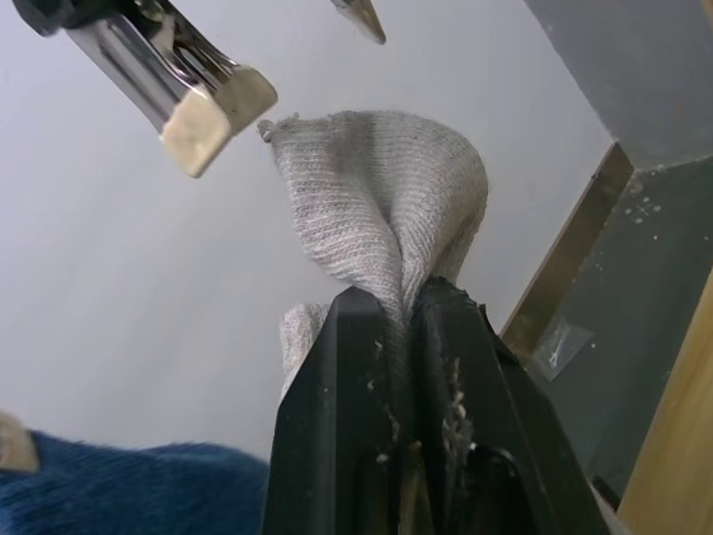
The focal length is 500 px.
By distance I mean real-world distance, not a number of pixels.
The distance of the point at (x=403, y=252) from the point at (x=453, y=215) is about 0.6 inches.
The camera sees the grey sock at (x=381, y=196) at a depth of 4.2 inches.
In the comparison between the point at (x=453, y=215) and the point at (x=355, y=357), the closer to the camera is the point at (x=355, y=357).
